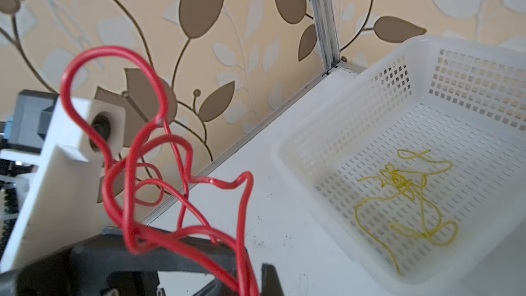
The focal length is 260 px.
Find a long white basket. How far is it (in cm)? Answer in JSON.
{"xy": [507, 113], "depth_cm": 38.9}
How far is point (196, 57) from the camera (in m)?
0.54
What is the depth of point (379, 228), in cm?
37.5
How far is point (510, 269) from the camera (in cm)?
30.0
